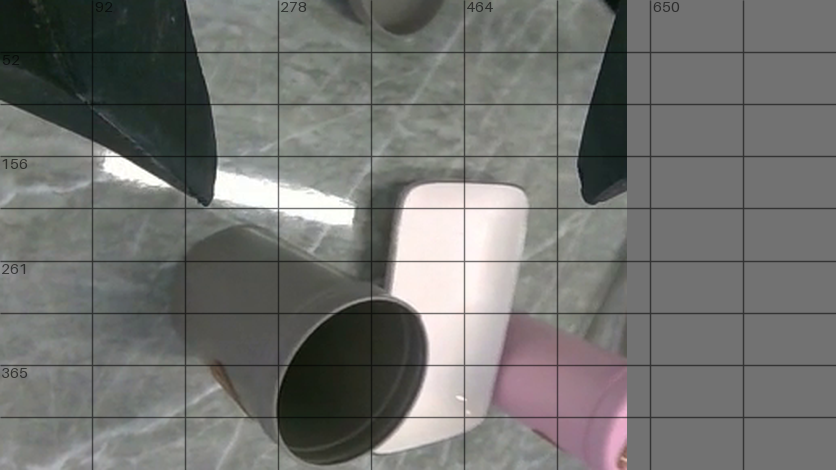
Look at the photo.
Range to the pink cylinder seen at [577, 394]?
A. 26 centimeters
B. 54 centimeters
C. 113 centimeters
B
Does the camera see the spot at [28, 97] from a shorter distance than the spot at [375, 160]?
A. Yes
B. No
A
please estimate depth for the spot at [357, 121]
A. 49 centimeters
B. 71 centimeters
A
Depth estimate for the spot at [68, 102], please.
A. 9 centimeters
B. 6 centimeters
A
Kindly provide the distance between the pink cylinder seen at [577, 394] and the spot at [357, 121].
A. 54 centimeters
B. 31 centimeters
B
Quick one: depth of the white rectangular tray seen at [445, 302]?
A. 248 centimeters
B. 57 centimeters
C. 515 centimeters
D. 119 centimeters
B
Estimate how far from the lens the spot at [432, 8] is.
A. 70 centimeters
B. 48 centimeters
B
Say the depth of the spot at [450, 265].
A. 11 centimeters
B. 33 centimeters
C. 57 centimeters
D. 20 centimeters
C
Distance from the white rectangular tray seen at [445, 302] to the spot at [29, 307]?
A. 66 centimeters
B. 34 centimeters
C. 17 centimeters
B
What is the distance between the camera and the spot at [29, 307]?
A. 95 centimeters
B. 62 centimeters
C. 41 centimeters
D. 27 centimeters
C
